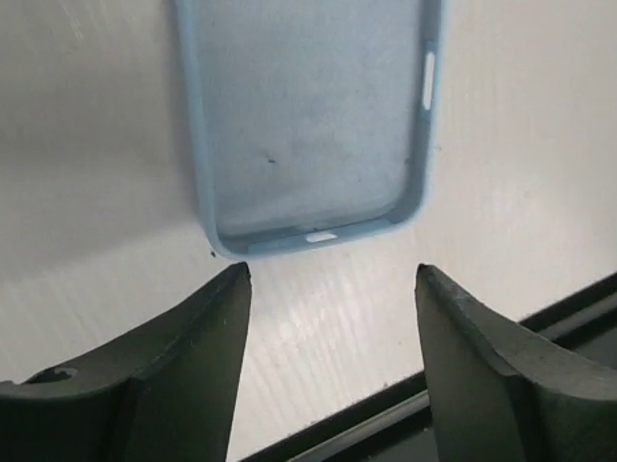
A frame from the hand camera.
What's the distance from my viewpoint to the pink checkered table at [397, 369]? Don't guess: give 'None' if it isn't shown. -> None
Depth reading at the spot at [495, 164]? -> In camera coordinates, the spot at [495, 164] has a depth of 20.9 centimeters.
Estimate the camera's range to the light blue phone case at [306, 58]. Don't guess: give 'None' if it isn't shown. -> The light blue phone case at [306, 58] is at a depth of 16.3 centimeters.
